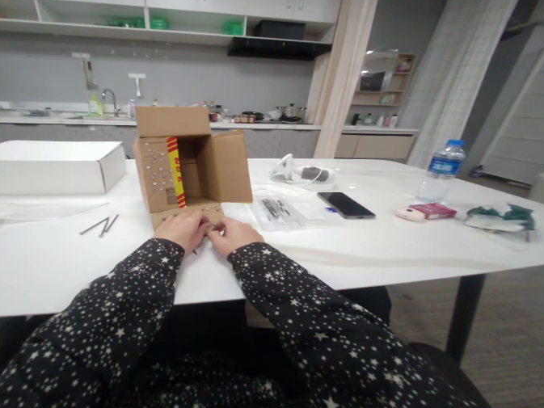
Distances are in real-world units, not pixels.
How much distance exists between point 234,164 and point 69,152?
0.473 meters

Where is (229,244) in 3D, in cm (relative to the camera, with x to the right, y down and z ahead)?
(-7.0, 8.5, 42.0)

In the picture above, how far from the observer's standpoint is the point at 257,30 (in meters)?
1.906

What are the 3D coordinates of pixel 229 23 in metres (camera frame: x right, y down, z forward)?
(-0.337, -1.995, 1.820)

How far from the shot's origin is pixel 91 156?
589mm

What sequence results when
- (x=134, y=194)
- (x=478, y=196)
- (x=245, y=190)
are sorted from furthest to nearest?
(x=478, y=196) → (x=134, y=194) → (x=245, y=190)

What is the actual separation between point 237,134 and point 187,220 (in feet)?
0.792

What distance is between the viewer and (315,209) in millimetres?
676

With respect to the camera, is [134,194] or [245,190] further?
[134,194]

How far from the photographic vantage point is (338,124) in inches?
90.34

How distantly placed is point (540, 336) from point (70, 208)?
1.955 meters

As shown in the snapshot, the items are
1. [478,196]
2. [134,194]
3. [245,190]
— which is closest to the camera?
[245,190]

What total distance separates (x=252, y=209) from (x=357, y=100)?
3.004 meters

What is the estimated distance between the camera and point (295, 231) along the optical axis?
558mm

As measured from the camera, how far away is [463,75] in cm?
257.0

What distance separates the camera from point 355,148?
325.1 cm

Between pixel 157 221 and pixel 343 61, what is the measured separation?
7.874 ft

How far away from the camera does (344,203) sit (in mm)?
738

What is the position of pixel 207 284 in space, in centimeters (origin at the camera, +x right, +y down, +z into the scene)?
(-9.8, 15.5, 39.3)

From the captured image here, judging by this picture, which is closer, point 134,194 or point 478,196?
point 134,194

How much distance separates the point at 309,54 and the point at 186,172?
251.4 cm

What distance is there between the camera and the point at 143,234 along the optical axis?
0.497 meters
